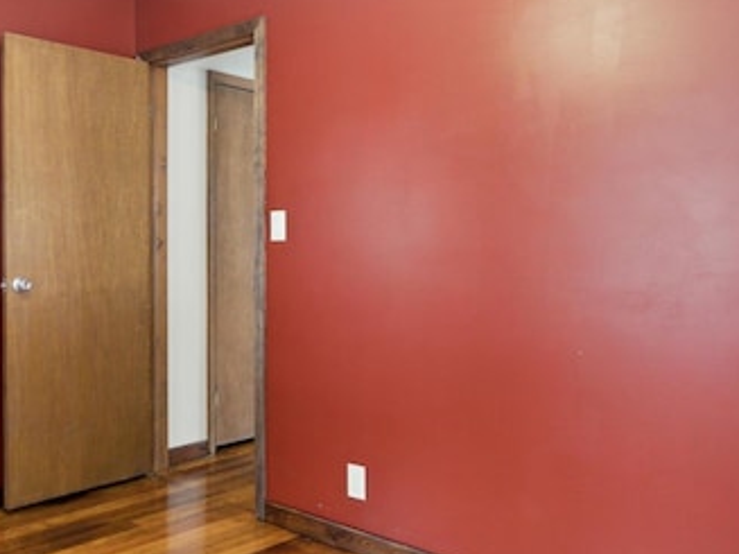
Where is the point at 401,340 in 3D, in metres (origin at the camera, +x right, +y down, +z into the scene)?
(0.10, 0.23, 2.80)

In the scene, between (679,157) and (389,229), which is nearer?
(679,157)

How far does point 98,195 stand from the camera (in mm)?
3453

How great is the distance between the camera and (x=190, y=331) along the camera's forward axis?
13.4 feet

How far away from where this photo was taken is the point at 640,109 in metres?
2.32

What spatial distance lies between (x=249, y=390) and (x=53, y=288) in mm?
1543

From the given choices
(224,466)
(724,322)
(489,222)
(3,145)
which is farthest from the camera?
(224,466)

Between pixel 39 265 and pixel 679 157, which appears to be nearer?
pixel 679 157

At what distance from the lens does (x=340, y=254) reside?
297cm

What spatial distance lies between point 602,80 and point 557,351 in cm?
81

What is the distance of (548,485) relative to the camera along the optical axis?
2.49 m

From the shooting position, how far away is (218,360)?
4.23 meters

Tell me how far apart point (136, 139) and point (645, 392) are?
250 centimetres

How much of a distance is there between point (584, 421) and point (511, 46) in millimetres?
1184

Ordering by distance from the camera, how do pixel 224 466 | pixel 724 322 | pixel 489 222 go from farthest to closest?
pixel 224 466 > pixel 489 222 > pixel 724 322

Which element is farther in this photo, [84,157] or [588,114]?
[84,157]

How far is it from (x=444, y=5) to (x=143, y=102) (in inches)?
65.0

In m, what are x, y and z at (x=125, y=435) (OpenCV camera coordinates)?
(-1.19, 0.77, 3.59)

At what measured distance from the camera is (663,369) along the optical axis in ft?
7.52

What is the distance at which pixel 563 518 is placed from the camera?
2.46 meters

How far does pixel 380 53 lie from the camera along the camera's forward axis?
2856 mm

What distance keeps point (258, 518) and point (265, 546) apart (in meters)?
0.28

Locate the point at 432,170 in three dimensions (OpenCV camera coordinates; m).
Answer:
(0.21, -0.37, 2.73)
